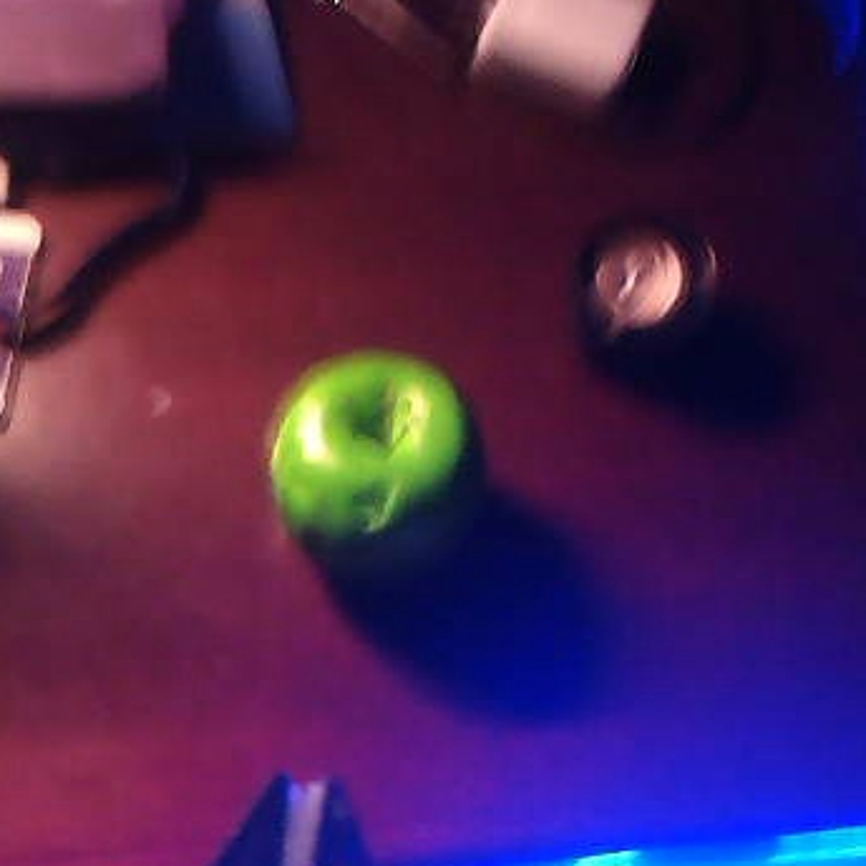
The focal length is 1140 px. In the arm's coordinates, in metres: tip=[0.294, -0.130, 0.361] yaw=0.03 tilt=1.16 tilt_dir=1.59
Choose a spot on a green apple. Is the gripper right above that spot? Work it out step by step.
Green apple: at (373, 446)
Spot straight below the gripper: below the picture
Error right in the picture ~ 0.003 m
Error up in the picture ~ 0.189 m
Picture right, in the arm's axes = (cos(yaw), sin(yaw)) = (cos(0.03), sin(0.03)) = (1.000, 0.030)
Picture up, in the arm's axes = (-sin(yaw), cos(yaw)) = (-0.030, 1.000)
Move = error right * picture right + error up * picture up = 0.003 * (1.000, 0.030) + 0.189 * (-0.030, 1.000) = (-0.003, 0.189) m
Goal = tip + move = (0.294, -0.130) + (-0.003, 0.189) = (0.291, 0.059) m
Distance to move = sqrt((-0.003)**2 + 0.189**2) = 0.189 m
Lined up (within 0.02 m)? 0.189 >= 0.02, so no
